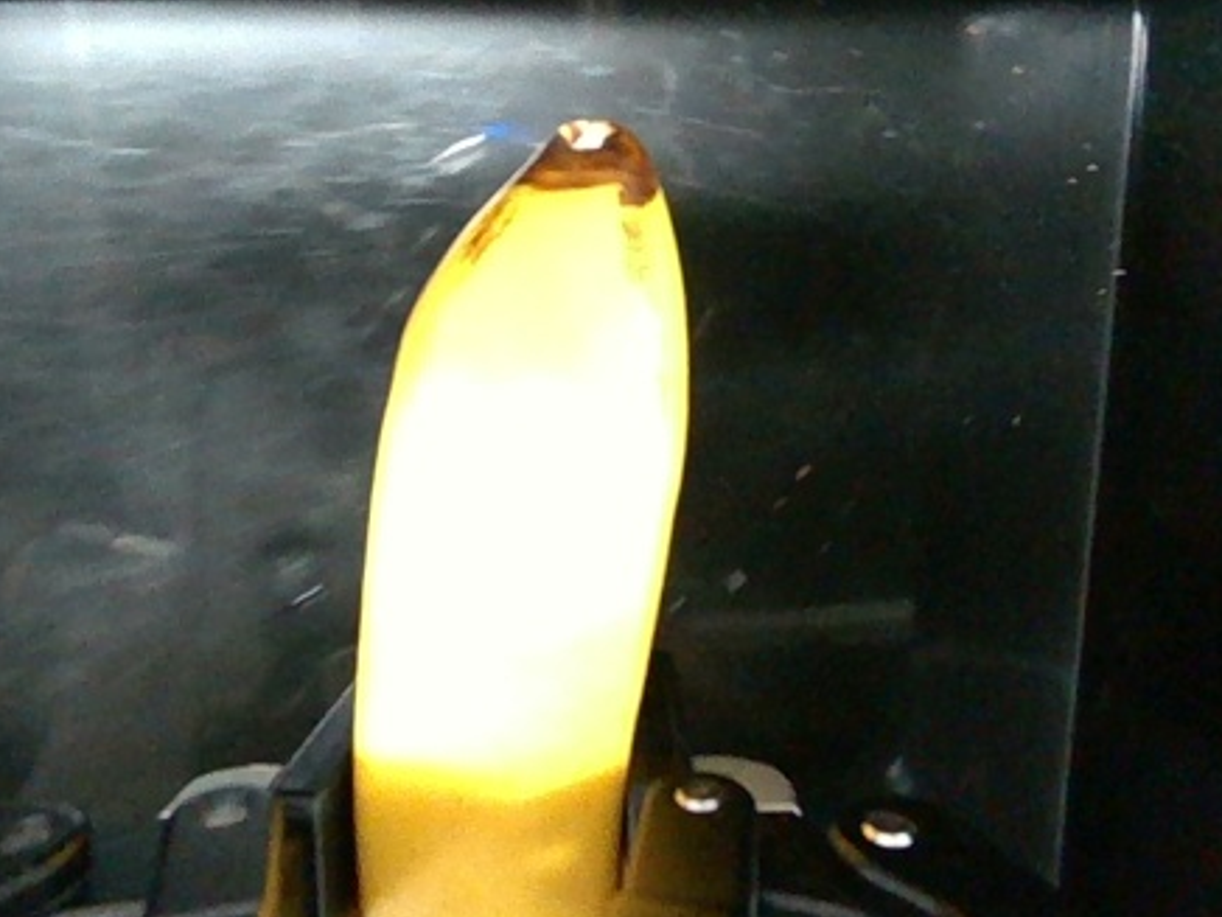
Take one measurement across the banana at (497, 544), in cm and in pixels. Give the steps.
True size: about 3.2 cm
Edge pixels: (371, 528), (662, 567)
Size in pixels = sqrt((662 - 371)^2 + (567 - 528)^2) = 294 px
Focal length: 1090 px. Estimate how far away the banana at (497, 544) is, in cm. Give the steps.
Distance from the camera = focal length * true size / size in pixels = 1090 * 3.2 / 294 = 11.9 cm
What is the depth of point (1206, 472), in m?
0.178
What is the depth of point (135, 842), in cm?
11.3
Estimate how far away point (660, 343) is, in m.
0.114
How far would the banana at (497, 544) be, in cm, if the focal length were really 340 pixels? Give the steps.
Distance from the camera = focal length * true size / size in pixels = 340 * 3.2 / 294 = 3.7 cm
